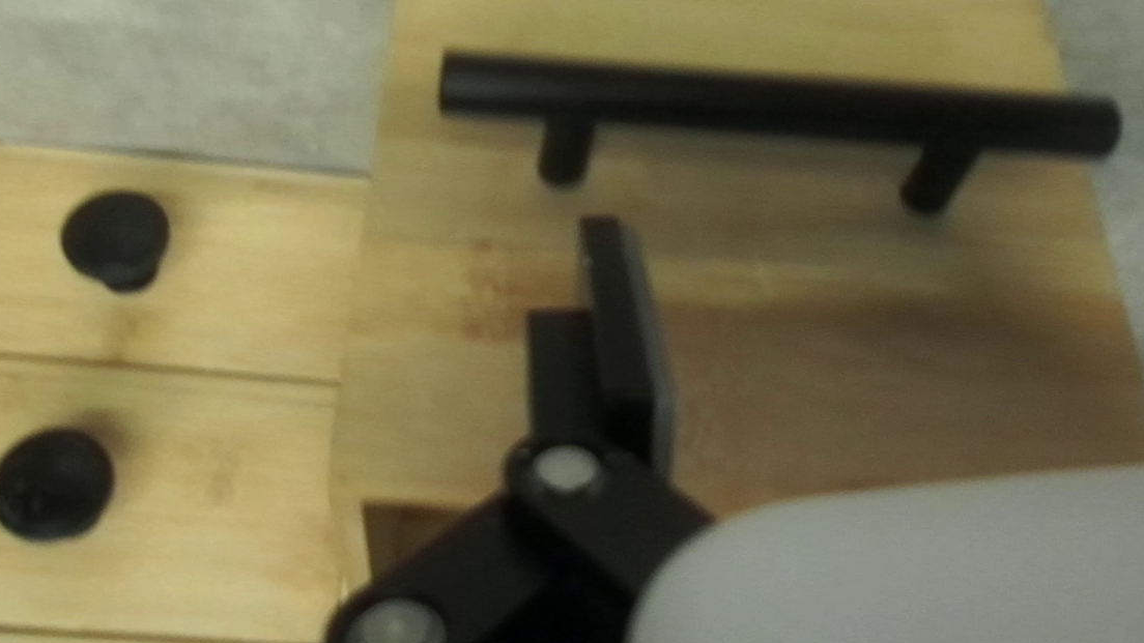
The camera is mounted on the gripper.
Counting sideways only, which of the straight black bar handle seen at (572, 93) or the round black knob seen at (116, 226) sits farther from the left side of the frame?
the straight black bar handle

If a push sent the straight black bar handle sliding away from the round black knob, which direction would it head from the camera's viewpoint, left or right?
right

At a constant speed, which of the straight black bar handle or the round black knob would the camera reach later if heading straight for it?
the round black knob

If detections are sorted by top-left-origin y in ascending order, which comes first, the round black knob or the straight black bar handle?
the straight black bar handle

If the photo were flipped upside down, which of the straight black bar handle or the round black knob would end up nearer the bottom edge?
the straight black bar handle

